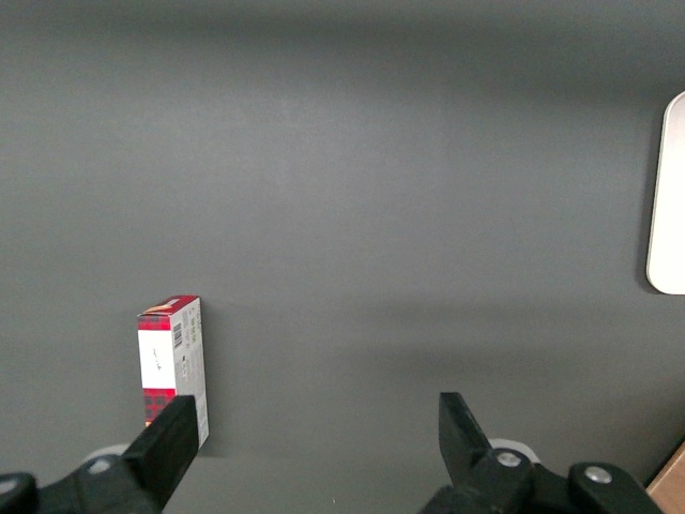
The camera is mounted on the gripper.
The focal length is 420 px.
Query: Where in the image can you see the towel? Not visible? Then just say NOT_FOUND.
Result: NOT_FOUND
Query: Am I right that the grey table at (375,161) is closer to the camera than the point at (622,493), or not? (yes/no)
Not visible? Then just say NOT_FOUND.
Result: No.
